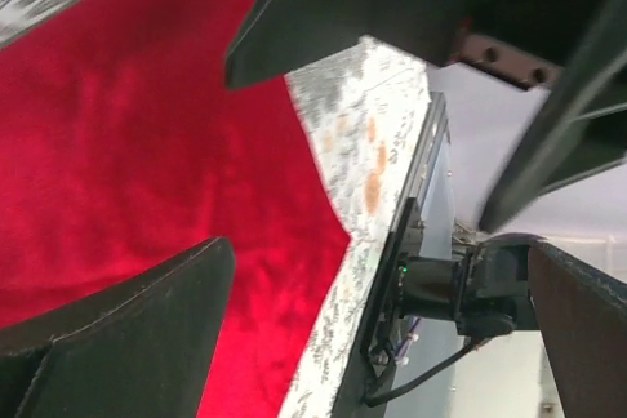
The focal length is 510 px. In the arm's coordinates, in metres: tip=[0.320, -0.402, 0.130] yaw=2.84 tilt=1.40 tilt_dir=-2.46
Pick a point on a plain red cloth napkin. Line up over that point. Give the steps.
Plain red cloth napkin: pixel (123, 156)
Where the gripper would land: (115, 246)
Error right in the image ≈ -0.002 m
Error up in the image ≈ 0.032 m
Image right, in the arm's axes = (cos(yaw), sin(yaw)) = (cos(2.84), sin(2.84)) = (-0.955, 0.297)
Image up, in the arm's axes = (-sin(yaw), cos(yaw)) = (-0.297, -0.955)
Move = error right × image right + error up × image up = -0.002 × (-0.955, 0.297) + 0.032 × (-0.297, -0.955) = (-0.008, -0.031) m
Target = tip + move = (0.320, -0.402) + (-0.008, -0.031) = (0.312, -0.433) m
Length of the move = √((-0.008)² + (-0.031)²) = 0.032 m
Already lined up (within 0.02 m)? 0.032 ≥ 0.02, so no
